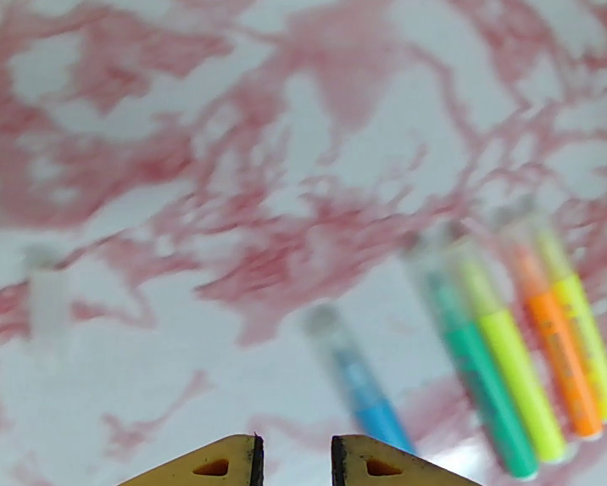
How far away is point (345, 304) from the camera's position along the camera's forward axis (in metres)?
0.23

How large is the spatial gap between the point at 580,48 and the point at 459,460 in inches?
9.13

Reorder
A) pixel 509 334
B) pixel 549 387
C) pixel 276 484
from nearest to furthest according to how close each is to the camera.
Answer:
pixel 276 484
pixel 509 334
pixel 549 387

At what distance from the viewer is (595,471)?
0.930 ft

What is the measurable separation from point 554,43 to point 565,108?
0.04 metres

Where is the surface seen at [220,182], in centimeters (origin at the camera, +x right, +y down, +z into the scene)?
(-3.2, -2.3, 22.0)

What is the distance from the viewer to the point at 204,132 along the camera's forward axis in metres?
0.22

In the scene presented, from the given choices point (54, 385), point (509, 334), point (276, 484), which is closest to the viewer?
point (54, 385)

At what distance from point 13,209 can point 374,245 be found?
0.475ft

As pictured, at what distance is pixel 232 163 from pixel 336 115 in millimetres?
49

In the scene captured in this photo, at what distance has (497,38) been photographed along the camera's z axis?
10.48 inches

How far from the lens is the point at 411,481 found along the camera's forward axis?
7.7cm

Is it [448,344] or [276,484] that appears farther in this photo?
[448,344]

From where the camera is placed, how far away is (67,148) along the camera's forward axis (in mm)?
201

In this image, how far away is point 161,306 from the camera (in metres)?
0.21

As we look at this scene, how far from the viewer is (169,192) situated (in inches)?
8.39

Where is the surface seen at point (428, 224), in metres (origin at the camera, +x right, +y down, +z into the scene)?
(0.055, -0.008, 0.249)

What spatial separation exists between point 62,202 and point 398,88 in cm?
15.0

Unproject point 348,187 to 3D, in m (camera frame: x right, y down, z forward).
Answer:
(0.019, -0.023, 0.237)

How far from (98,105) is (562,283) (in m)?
0.22

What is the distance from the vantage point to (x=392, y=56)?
246mm

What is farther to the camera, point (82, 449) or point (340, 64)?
point (340, 64)

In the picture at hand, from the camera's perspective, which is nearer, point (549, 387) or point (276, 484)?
point (276, 484)
